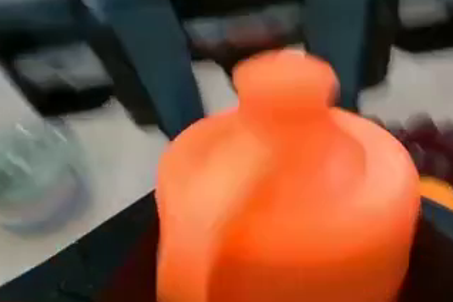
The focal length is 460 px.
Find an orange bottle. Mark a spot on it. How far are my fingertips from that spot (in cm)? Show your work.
Where the fingertips would meet: at (273, 197), depth ~ 11.0 cm
Orange bottle: at (288, 178), depth ~ 7.6 cm
Ahead = object depth - fingertip depth = 7.6 - 11.0 = -3.4 cm
Right of the fingertips ~ -0.1 cm
Down from the fingertips ~ -0.9 cm
Distance = sqrt(ahead**2 + right**2 + down**2) = sqrt((-3.4)**2 + (-0.1)**2 + (-0.9)**2) = 3.5 cm
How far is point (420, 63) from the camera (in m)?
0.437
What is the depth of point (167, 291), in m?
0.076
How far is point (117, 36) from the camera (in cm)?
14.3
